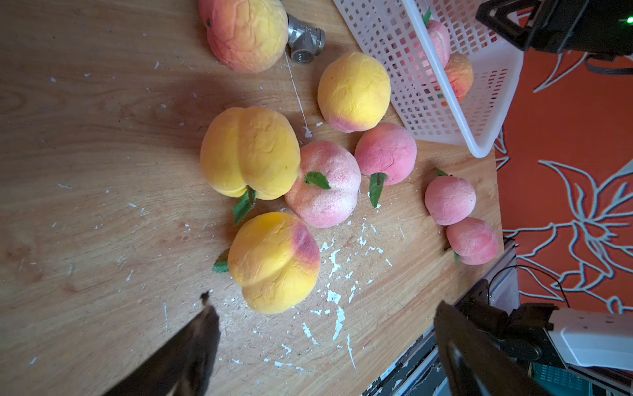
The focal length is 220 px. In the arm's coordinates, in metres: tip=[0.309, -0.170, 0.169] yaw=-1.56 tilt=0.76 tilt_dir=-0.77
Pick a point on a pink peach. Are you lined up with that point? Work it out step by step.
Pink peach: pixel (324, 208)
Going straight down, the gripper lands at: (255, 267)
Offset right in the image ≈ 0.059 m
Offset up in the image ≈ 0.040 m
Image right, in the arm's axes = (cos(yaw), sin(yaw)) = (cos(-1.56), sin(-1.56)) = (0.011, -1.000)
Image up, in the arm's axes = (-sin(yaw), cos(yaw)) = (1.000, 0.011)
Move = offset right * image right + offset up * image up = 0.059 * (0.011, -1.000) + 0.040 * (1.000, 0.011) = (0.041, -0.059) m
Target = tip + move = (0.309, -0.170) + (0.041, -0.059) = (0.350, -0.229) m
Length of the move = sqrt(0.041^2 + (-0.059)^2) = 0.072 m
Lined up (within 0.02 m)? 0.072 >= 0.02, so no
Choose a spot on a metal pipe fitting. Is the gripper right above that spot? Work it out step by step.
Metal pipe fitting: pixel (306, 37)
Going straight down, the gripper lands at: (255, 267)
Offset right in the image ≈ 0.065 m
Offset up in the image ≈ 0.212 m
Image right, in the arm's axes = (cos(yaw), sin(yaw)) = (cos(-1.56), sin(-1.56)) = (0.011, -1.000)
Image up, in the arm's axes = (-sin(yaw), cos(yaw)) = (1.000, 0.011)
Move = offset right * image right + offset up * image up = 0.065 * (0.011, -1.000) + 0.212 * (1.000, 0.011) = (0.213, -0.063) m
Target = tip + move = (0.309, -0.170) + (0.213, -0.063) = (0.522, -0.233) m
Length of the move = sqrt(0.213^2 + (-0.063)^2) = 0.222 m
Lined up (within 0.02 m)? 0.222 >= 0.02, so no
